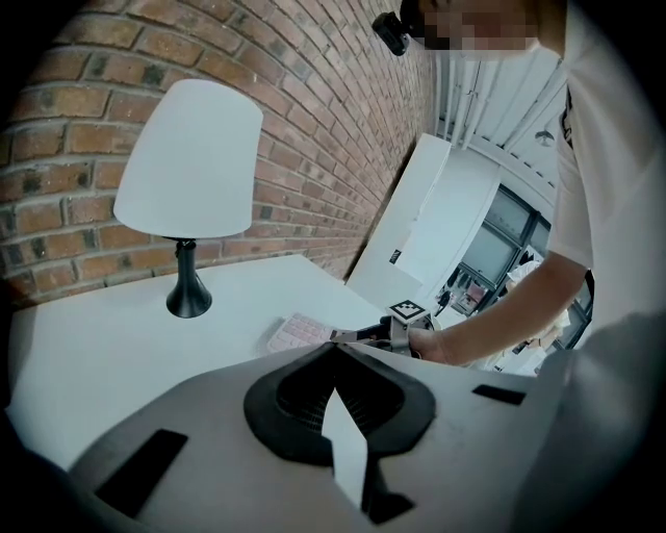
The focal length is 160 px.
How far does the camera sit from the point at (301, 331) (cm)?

29.3 cm

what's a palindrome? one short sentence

It's a word or phrase that reads the same forwards and backwards.

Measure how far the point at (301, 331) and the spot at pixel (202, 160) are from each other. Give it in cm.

30.5 cm

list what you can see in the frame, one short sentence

A lamp, a table, a brick wall, a pink keypad-like object, a gripper and a person with their arm reaching forward.

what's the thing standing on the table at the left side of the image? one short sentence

It's a table lamp.

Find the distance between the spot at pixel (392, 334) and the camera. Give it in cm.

21.9 cm

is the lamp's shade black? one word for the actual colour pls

White

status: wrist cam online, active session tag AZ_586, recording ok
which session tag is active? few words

Session tag AZ_586

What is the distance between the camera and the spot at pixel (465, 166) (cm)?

164.2 cm

